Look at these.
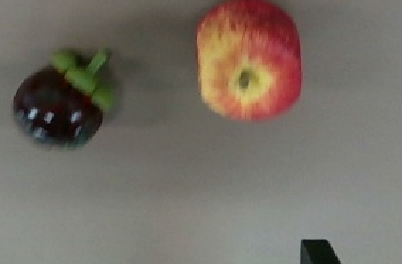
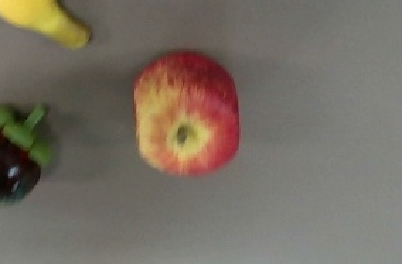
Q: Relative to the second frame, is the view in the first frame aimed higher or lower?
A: Lower
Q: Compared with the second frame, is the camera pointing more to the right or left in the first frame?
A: Left
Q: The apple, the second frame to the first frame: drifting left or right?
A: Right
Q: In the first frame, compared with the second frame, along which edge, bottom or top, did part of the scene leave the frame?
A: Top
